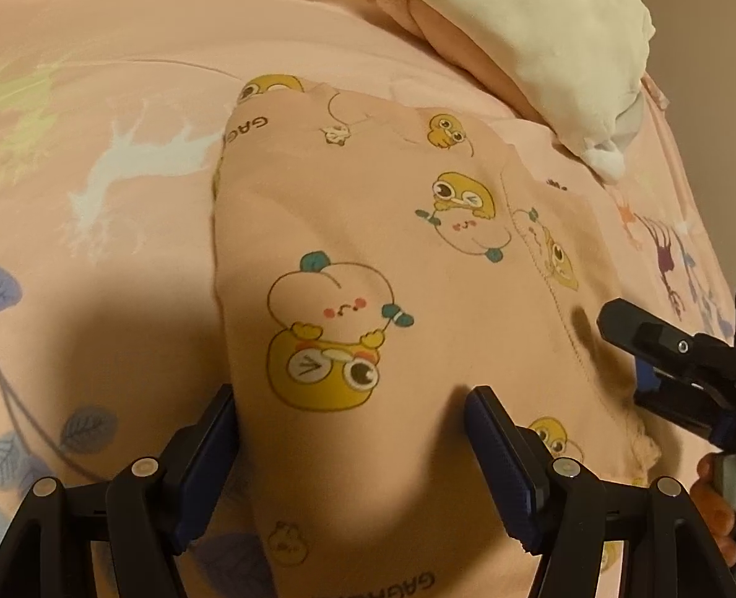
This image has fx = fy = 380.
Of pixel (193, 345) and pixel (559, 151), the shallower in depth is pixel (193, 345).
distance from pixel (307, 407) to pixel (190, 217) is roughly 8.2 centimeters
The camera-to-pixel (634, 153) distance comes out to 38.3 centimeters.
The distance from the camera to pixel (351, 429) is 9.8 centimeters.
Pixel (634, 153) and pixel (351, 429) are 50.5 centimeters apart.
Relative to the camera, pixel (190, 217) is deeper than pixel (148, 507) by 6.7 centimeters.
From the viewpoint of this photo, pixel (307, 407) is 9.9 centimeters away.
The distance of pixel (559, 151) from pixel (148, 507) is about 34.1 centimeters.
